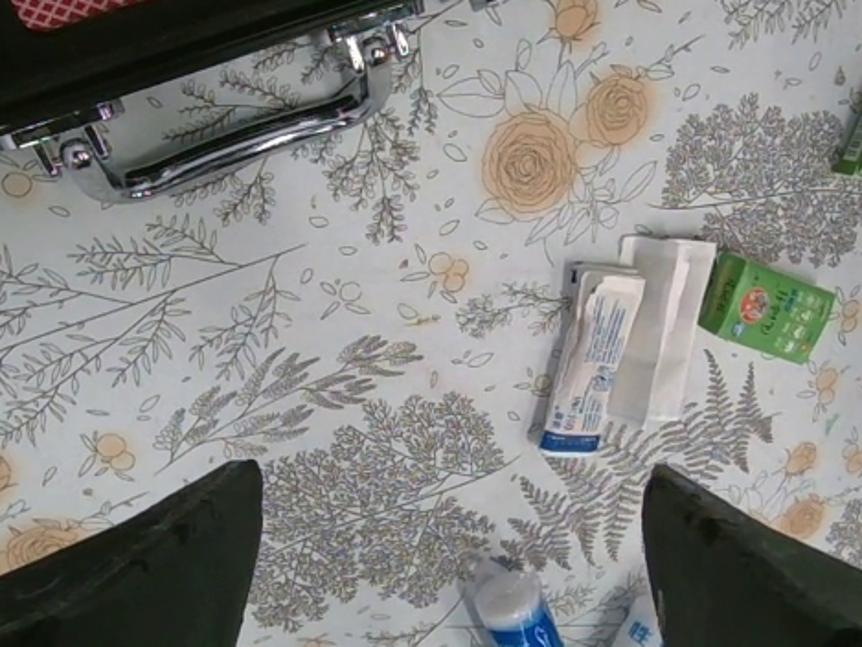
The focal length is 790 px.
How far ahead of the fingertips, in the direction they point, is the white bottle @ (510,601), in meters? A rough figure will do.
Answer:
About 0.07 meters along the axis.
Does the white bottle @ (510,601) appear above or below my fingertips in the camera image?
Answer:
The white bottle @ (510,601) appears below the fingertips in the camera image.
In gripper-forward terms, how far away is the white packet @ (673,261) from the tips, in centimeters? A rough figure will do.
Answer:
Something like 17 centimeters.
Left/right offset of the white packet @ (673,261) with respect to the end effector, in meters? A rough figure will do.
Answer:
Just about 0.09 meters right.
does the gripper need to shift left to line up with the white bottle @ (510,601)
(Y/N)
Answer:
N
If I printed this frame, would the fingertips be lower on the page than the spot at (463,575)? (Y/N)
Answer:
N.
